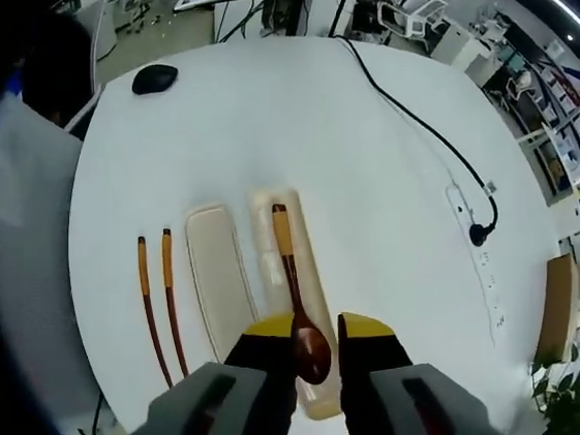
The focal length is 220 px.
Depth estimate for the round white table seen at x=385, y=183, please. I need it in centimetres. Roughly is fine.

Seen from the camera, the round white table seen at x=385, y=183 lies at a depth of 26 cm.

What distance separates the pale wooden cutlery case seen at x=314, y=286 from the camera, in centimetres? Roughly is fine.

Along the camera's viewing axis, the pale wooden cutlery case seen at x=314, y=286 is 19 cm out.

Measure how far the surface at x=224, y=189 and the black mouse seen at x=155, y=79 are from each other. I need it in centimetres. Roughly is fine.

The surface at x=224, y=189 and the black mouse seen at x=155, y=79 are 28 cm apart.

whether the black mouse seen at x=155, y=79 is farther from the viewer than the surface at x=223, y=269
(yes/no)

Yes.

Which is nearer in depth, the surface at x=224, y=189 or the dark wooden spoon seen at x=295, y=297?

In the depth comparison of the surface at x=224, y=189 and the dark wooden spoon seen at x=295, y=297, the closer one is the dark wooden spoon seen at x=295, y=297.

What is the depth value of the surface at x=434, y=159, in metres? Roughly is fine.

The camera is separated from the surface at x=434, y=159 by 0.30 m.

